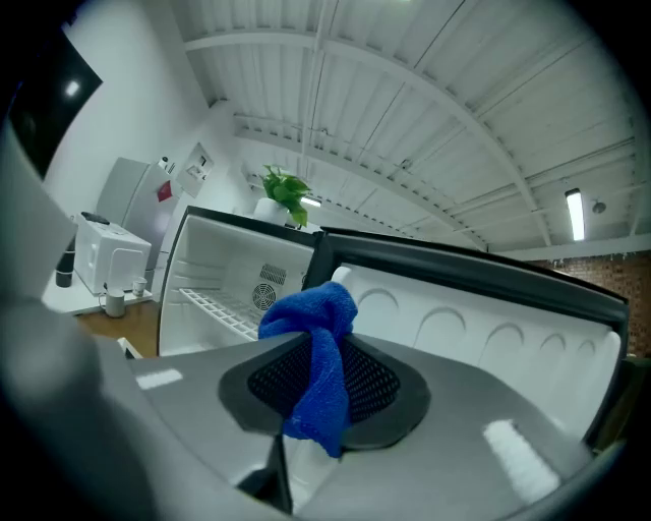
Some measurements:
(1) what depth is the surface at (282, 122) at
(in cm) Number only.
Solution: 173
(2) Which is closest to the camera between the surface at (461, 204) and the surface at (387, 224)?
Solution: surface at (461, 204)
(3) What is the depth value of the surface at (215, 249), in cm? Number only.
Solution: 42
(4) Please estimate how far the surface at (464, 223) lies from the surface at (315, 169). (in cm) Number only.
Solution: 312
